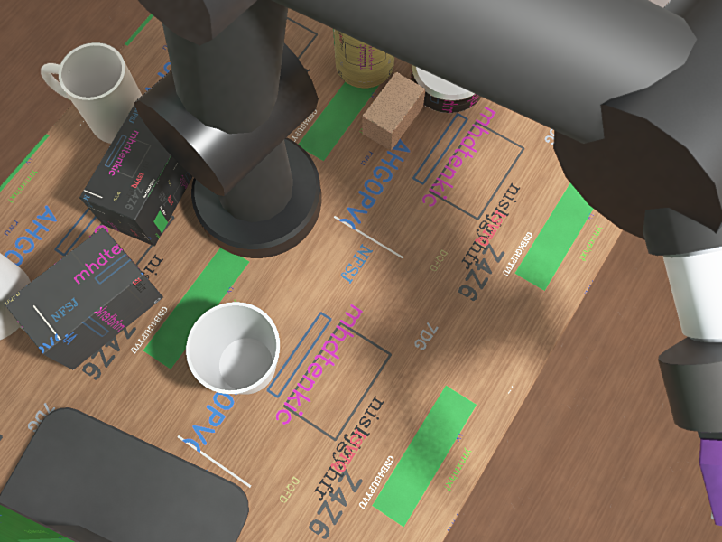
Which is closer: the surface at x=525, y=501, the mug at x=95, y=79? The mug at x=95, y=79
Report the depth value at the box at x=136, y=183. 0.731 metres
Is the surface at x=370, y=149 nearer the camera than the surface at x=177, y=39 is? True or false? False
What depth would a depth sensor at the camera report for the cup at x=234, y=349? 0.748 metres
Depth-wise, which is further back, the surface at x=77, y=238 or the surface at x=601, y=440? The surface at x=601, y=440
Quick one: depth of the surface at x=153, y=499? 0.697 metres
